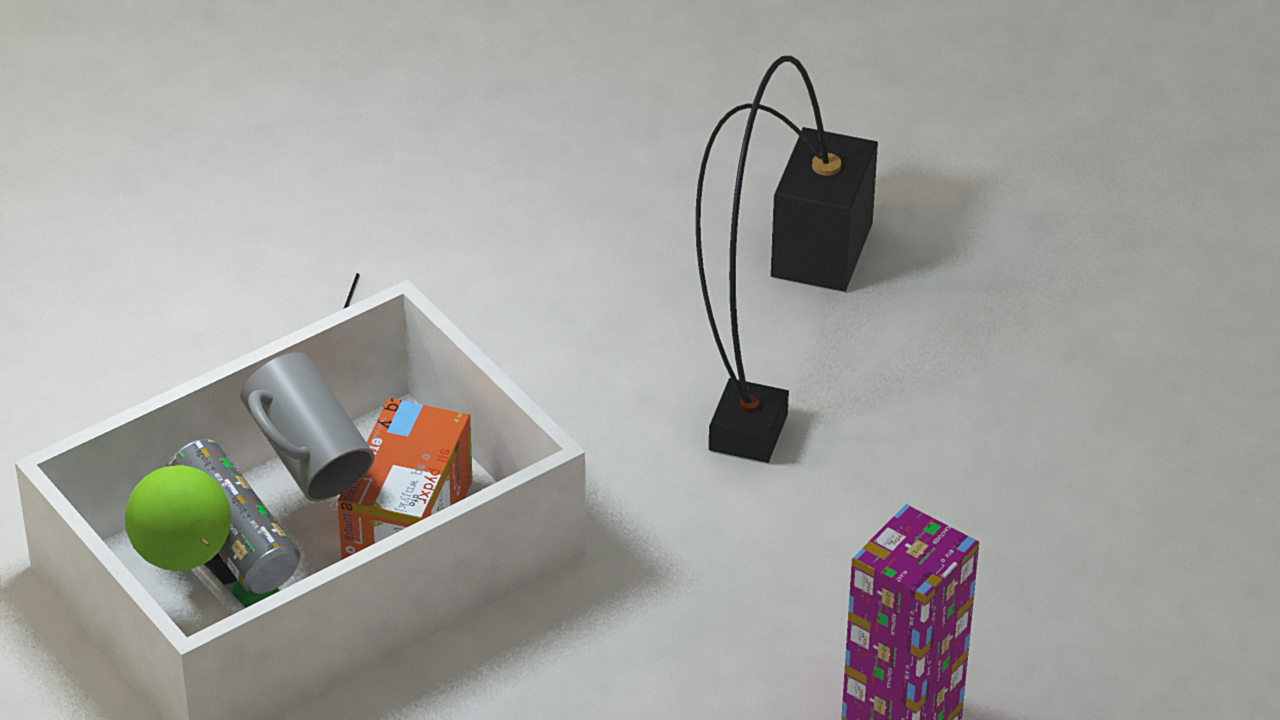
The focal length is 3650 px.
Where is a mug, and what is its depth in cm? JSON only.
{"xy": [307, 426], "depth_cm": 293.4}
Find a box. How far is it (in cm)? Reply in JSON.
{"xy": [407, 473], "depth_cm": 299.4}
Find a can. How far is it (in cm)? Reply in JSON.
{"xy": [250, 525], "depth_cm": 292.3}
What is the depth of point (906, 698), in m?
2.814
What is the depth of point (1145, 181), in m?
3.402
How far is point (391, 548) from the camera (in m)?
2.878
